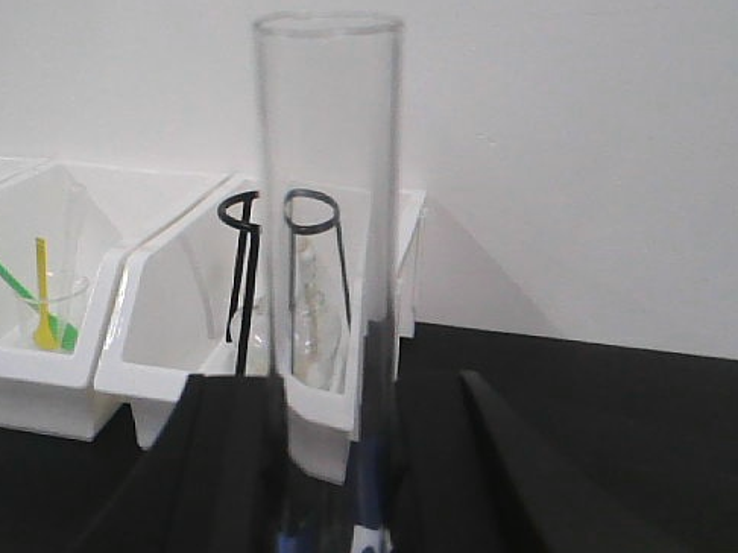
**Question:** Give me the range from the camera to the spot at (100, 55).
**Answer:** 22.7 in

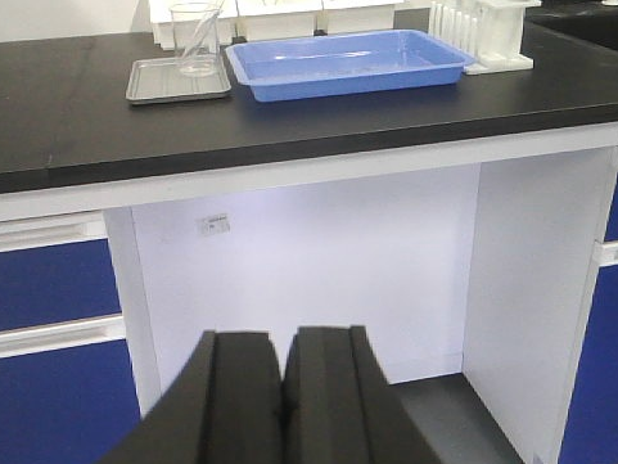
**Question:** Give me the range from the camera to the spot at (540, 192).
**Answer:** 40.5 in

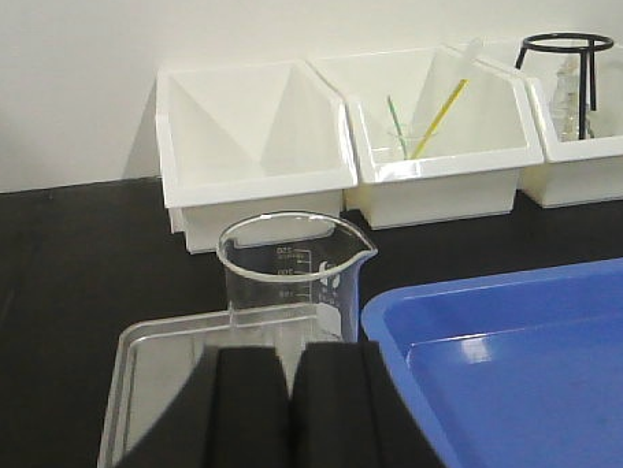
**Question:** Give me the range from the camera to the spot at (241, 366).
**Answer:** 4.2 in

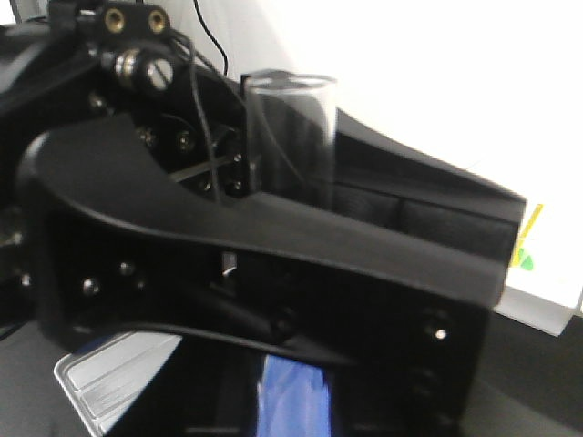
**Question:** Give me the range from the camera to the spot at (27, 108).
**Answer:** 4.2 in

